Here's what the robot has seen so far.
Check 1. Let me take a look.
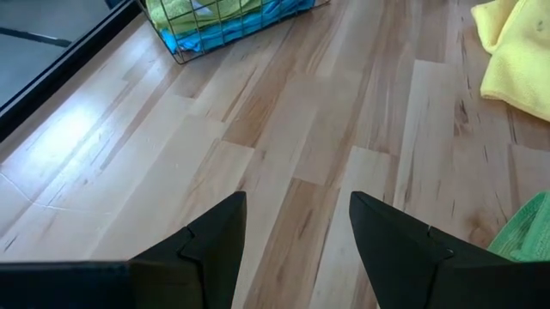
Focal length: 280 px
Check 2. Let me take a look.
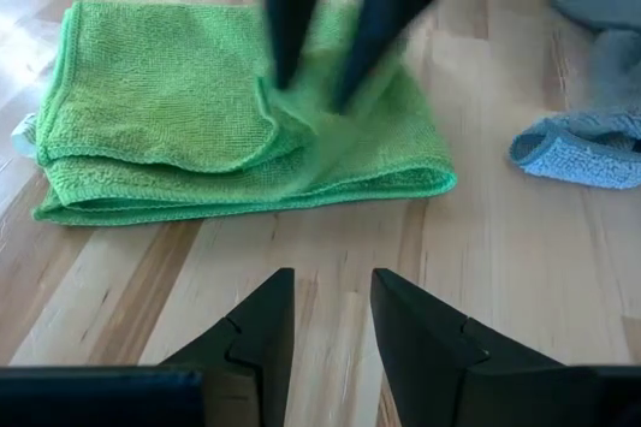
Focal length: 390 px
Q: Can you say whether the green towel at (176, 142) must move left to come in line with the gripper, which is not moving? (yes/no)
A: no
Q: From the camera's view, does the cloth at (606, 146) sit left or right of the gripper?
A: right
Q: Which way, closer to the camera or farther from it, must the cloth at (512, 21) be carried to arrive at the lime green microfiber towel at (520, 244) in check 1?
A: closer
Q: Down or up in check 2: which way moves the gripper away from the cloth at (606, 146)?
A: down
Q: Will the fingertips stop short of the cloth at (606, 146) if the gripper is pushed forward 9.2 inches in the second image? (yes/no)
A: no
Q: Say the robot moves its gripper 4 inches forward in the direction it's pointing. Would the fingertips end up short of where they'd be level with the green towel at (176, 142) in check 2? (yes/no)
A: no
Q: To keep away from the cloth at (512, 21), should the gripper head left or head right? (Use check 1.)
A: left
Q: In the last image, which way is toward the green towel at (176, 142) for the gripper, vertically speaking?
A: up
